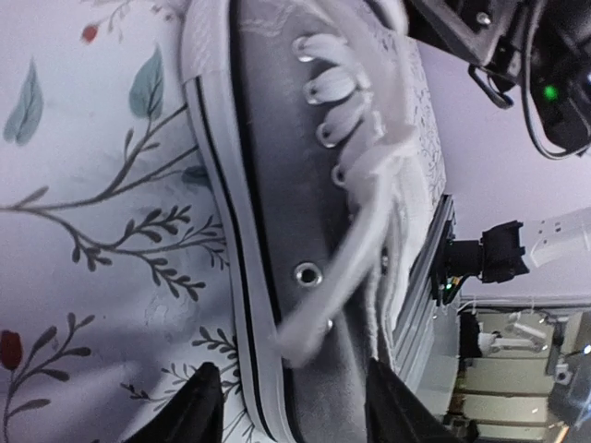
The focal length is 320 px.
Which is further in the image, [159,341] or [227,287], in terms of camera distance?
[227,287]

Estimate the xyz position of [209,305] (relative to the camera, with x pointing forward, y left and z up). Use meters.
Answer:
(0.116, 0.032, -0.034)

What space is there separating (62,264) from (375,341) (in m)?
0.104

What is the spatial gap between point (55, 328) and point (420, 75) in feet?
1.971

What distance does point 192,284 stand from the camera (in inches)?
4.35

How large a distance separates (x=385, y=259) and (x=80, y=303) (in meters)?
0.097

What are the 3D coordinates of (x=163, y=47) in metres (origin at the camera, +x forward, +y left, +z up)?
(0.103, 0.050, 0.065)

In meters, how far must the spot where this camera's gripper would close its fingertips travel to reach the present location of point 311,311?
0.023

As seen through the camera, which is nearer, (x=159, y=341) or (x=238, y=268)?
(x=159, y=341)

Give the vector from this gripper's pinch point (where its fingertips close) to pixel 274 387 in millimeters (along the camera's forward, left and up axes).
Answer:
(18, 7, -15)

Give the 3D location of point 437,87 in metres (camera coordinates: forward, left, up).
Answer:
(0.567, -0.298, 0.268)

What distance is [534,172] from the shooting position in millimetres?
533

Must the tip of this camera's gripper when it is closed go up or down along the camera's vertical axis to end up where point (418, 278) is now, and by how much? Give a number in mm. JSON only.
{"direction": "down", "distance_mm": 24}

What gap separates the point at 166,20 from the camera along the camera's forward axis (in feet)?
0.338

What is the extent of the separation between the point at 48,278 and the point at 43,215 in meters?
0.018

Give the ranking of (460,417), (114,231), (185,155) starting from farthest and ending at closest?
(460,417) → (185,155) → (114,231)

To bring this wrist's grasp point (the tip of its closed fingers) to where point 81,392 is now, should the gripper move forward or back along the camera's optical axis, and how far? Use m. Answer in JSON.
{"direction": "back", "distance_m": 0.023}

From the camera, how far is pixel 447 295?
0.478 metres

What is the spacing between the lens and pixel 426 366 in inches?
15.95

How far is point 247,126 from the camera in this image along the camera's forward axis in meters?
0.100

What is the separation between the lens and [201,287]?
11.4 cm

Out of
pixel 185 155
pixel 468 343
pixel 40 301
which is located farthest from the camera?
pixel 468 343

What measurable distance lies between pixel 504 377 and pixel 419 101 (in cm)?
500.0

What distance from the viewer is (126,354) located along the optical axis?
86 millimetres

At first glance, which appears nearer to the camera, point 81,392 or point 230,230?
point 81,392

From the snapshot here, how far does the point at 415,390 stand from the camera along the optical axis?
0.354 metres
